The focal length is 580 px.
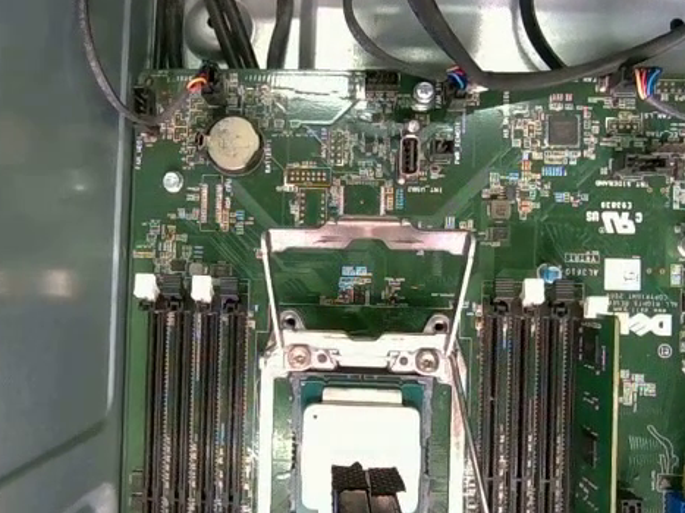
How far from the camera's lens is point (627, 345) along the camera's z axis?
21.3 cm

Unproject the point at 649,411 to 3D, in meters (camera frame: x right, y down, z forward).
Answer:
(0.112, 0.057, 0.212)

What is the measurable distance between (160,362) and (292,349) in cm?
5.0

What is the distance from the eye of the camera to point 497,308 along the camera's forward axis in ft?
0.683

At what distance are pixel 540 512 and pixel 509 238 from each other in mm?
101

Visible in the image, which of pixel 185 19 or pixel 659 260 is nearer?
pixel 659 260

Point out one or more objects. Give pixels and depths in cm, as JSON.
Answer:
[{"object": "cpu cover", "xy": [368, 241], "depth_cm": 21.5}]

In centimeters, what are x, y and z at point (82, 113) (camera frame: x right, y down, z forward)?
(-8.5, -4.7, 18.7)

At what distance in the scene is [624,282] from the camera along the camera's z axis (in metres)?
0.214

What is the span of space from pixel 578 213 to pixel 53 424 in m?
0.192

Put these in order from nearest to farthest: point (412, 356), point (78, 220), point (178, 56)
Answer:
point (78, 220), point (412, 356), point (178, 56)

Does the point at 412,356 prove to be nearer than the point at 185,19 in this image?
Yes

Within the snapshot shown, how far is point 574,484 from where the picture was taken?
206mm

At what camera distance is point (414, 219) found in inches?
8.50

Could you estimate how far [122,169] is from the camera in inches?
8.51

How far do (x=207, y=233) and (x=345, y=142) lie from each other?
2.47 inches

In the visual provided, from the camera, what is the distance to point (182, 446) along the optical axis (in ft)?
0.703

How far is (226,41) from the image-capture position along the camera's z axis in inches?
9.21
